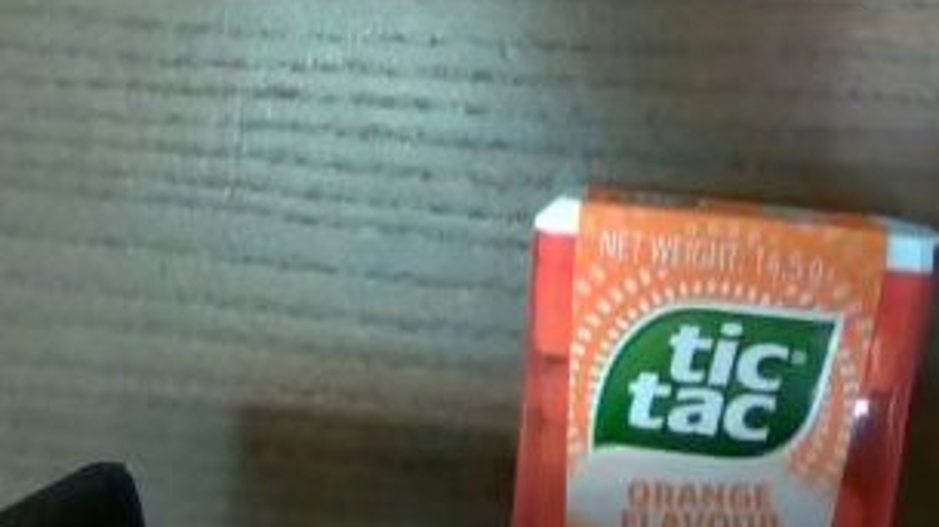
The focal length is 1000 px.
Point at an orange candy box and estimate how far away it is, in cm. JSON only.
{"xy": [715, 463], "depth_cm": 9.3}
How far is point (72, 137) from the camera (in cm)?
10.9
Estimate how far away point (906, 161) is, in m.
0.106
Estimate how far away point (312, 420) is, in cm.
11.1
